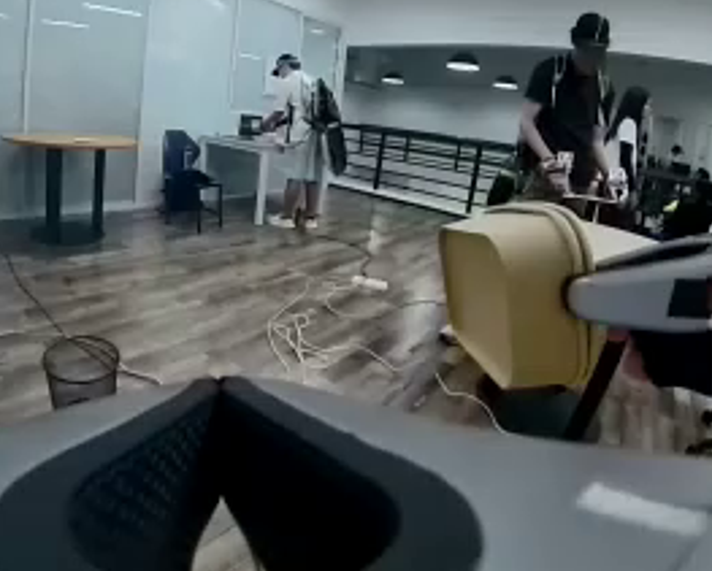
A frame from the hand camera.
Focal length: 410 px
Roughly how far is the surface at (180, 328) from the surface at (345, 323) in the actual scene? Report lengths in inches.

34.7

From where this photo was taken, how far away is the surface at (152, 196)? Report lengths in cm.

366.1

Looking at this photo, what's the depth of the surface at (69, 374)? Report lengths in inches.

51.2

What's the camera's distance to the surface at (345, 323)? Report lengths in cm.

228.6

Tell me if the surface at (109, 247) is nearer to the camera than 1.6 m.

no

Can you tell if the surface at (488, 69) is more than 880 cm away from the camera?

no

